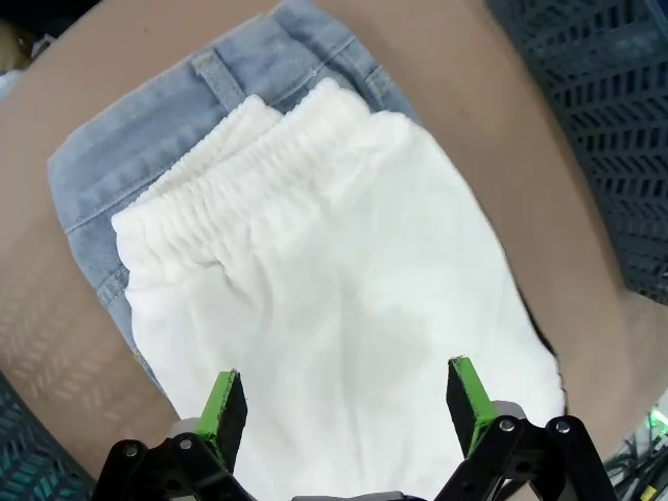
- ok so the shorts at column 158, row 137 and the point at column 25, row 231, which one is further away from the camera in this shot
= point at column 25, row 231
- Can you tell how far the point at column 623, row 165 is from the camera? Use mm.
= 188
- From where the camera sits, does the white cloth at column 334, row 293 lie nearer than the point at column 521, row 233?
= yes
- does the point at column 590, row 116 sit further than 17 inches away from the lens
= no
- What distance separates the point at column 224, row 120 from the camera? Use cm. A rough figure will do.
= 16
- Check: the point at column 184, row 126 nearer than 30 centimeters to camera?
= yes
